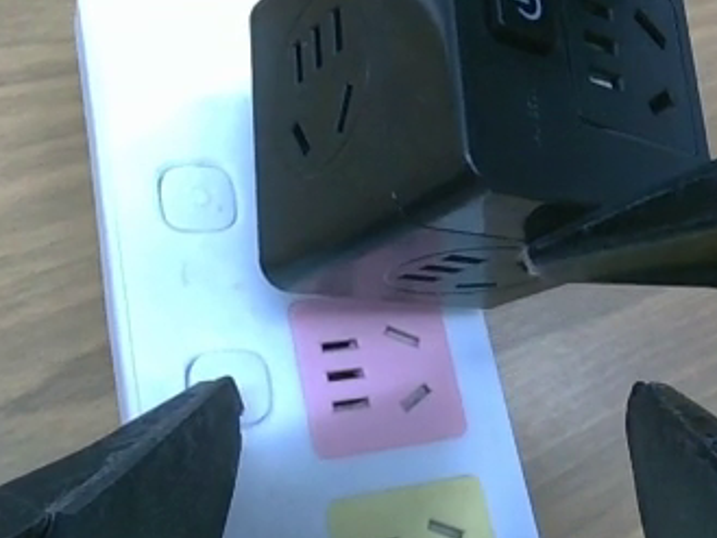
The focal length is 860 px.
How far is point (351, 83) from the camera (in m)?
0.128
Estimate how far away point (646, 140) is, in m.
0.134
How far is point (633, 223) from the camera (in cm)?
11.3
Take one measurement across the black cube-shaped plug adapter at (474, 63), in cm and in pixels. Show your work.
Actual size ≈ 7.7 cm
Edges: (253, 70), (691, 57)
Size in the image = √((691 − 253)² + (70 − 57)²) = 438 px
